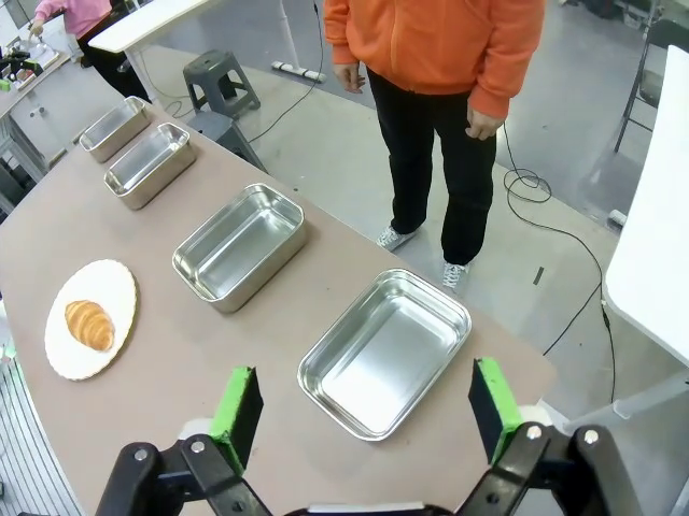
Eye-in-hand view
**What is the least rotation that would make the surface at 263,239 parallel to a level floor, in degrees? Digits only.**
1

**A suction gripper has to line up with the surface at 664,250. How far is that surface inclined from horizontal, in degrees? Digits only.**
1

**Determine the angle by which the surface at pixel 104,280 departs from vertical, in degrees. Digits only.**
82

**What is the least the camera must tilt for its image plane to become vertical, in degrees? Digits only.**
57

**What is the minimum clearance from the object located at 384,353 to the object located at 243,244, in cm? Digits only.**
12.7

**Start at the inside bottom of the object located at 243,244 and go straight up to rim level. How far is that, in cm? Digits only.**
5.3

